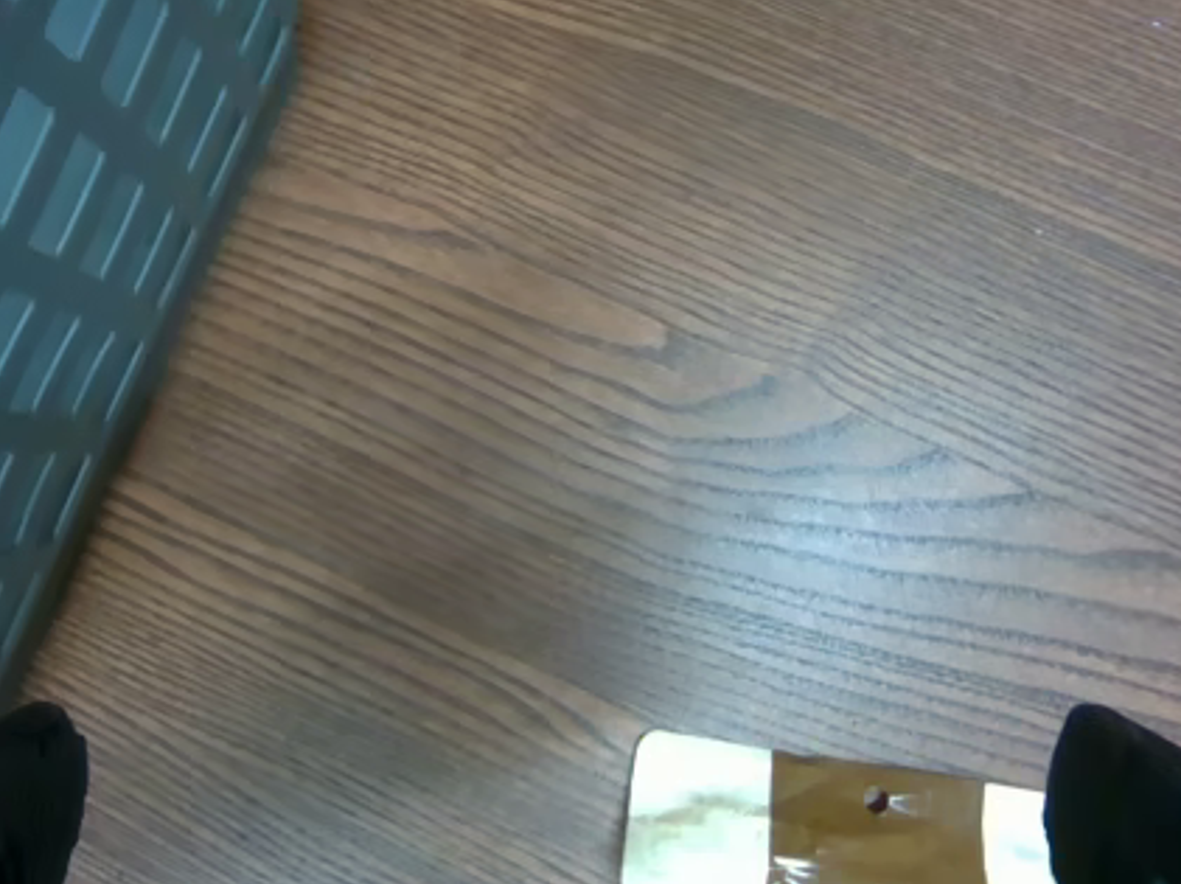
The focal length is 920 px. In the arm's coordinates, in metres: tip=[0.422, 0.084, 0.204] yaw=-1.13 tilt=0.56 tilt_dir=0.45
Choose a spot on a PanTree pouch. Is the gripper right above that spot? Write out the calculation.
PanTree pouch: at (784, 843)
Where the gripper would land: (552, 601)
Error right in the picture: about 0.073 m
Error up in the picture: about -0.073 m
Picture right, in the arm's axes = (cos(yaw), sin(yaw)) = (cos(-1.13), sin(-1.13)) = (0.427, -0.904)
Picture up, in the arm's axes = (-sin(yaw), cos(yaw)) = (0.904, 0.427)
Move = error right * picture right + error up * picture up = 0.073 * (0.427, -0.904) + (-0.073) * (0.904, 0.427) = (-0.035, -0.097) m
New position = tip + move = (0.422, 0.084) + (-0.035, -0.097) = (0.387, -0.013) m
Distance to move = sqrt((-0.035)^2 + (-0.097)^2) = 0.103 m
Lined up (within 0.02 m)? 0.103 >= 0.02, so no
